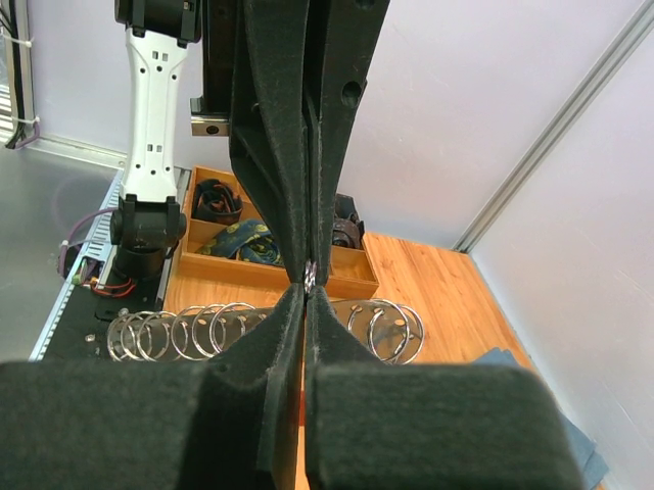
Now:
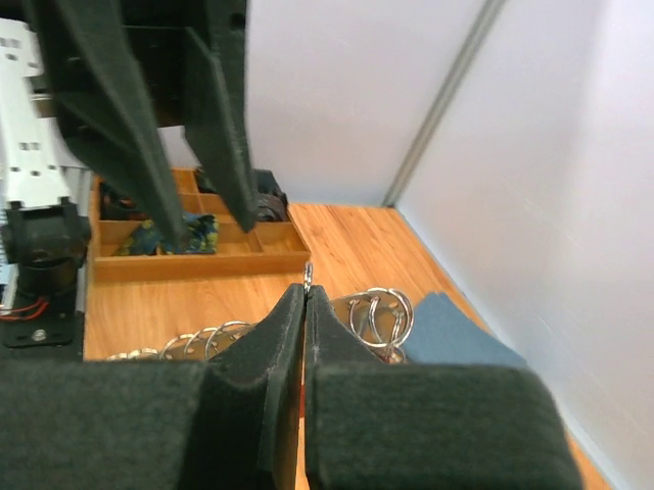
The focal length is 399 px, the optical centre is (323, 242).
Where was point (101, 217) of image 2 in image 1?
[192, 216]
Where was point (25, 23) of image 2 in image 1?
[172, 42]
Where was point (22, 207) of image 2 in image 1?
[136, 200]
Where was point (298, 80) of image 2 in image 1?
[394, 115]
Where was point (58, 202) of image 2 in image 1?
[166, 200]
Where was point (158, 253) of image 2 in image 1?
[237, 258]
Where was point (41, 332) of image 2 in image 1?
[125, 310]
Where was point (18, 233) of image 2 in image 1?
[128, 222]
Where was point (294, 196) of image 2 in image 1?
[371, 226]
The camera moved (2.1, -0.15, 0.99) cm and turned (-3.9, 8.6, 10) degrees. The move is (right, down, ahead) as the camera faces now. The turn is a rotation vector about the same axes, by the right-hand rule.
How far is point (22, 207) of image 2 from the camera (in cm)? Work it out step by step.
Same point in image 1: (136, 200)
Lens distortion: small
With the camera's turn undone = (136, 200) rotated by (3.9, -8.6, -10) degrees = (48, 209)
Shift in x = 48 - 22 = 26 px
Pixels from centre = 48 - 323 = -275 px
Depth = (focal length · move right - pixels from centre · move ahead) / shift = (399 · 2.1 - (-275) · 0.99) / 26 = (837.9 - (-272.25)) / 26 = 1110.15 / 26 = 42.7 cm
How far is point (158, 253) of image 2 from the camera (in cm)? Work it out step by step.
Same point in image 1: (237, 258)
Lens distortion: small
With the camera's turn undone = (237, 258) rotated by (3.9, -8.6, -10) degrees = (174, 252)
Shift in x = 174 - 158 = 16 px
Pixels from centre = 174 - 323 = -149 px
Depth = (focal length · move right - pixels from centre · move ahead) / shift = (399 · 2.1 - (-149) · 0.99) / 16 = (837.9 - (-147.51)) / 16 = 985.41 / 16 = 61.6 cm
